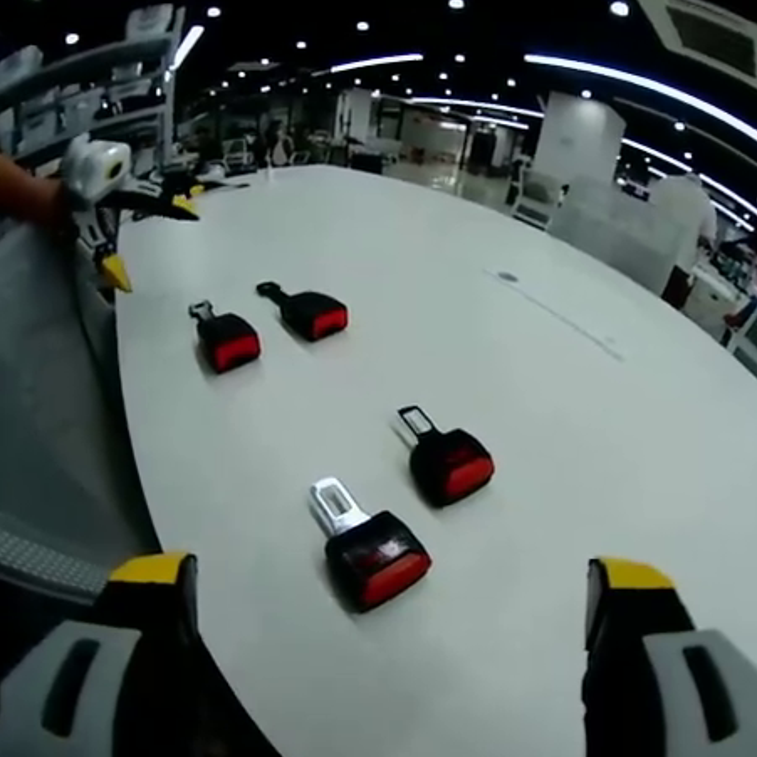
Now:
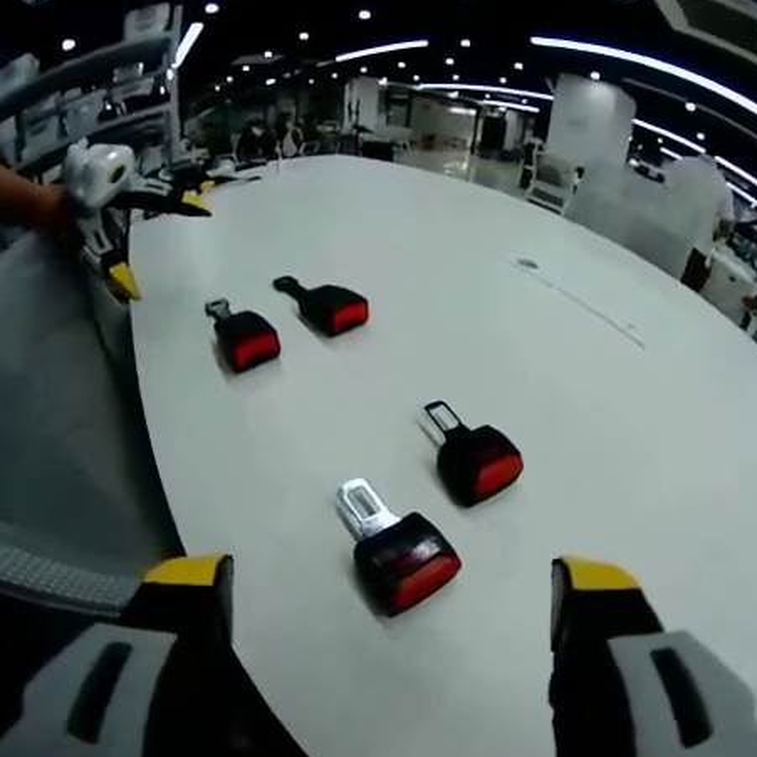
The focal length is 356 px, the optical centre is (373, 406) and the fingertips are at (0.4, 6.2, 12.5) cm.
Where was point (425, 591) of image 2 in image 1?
[395, 588]
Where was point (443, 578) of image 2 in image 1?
[414, 575]
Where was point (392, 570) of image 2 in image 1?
[363, 566]
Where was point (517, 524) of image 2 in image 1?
[491, 524]
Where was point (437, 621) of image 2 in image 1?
[408, 619]
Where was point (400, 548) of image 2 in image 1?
[370, 545]
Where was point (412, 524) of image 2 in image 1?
[382, 522]
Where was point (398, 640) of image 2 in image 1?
[369, 637]
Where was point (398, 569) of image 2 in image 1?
[368, 566]
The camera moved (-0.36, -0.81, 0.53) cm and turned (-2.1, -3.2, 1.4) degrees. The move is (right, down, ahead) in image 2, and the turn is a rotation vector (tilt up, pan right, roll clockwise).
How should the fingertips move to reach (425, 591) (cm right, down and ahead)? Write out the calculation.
Same point in image 1: (395, 588)
Lens distortion: too large to triangulate
Depth by eye ≈ 17.6 cm
Right of the camera ≈ 2.8 cm
Down from the camera ≈ 10.2 cm
Offset = (right, down, depth) − fingertips = (2.8, 10.2, 17.6) − (0.4, 6.2, 12.5) = (2.4, 4.0, 5.1) cm
Between the fingers? no
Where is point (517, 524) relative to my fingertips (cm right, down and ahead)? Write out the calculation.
Same point in image 1: (491, 524)
Lens distortion: too large to triangulate
Depth by eye ≈ 22.2 cm
Right of the camera ≈ 9.9 cm
Down from the camera ≈ 8.2 cm
Offset = (right, down, depth) − fingertips = (9.9, 8.2, 22.2) − (0.4, 6.2, 12.5) = (9.5, 2.0, 9.7) cm
Between the fingers? no
